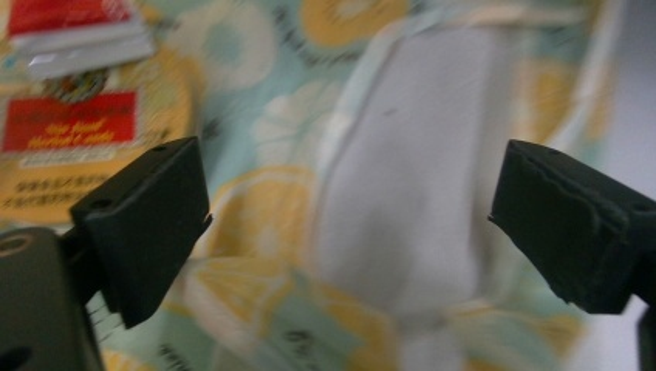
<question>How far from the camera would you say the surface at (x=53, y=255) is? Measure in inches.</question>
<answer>2 inches</answer>
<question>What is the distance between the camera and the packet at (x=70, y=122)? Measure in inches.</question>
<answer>4 inches</answer>
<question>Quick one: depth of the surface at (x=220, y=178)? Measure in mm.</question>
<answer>119 millimetres</answer>
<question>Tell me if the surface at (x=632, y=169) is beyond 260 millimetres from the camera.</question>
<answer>no</answer>
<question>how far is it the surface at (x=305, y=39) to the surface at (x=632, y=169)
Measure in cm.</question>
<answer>15 centimetres</answer>
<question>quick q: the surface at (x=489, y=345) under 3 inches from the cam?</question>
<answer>no</answer>
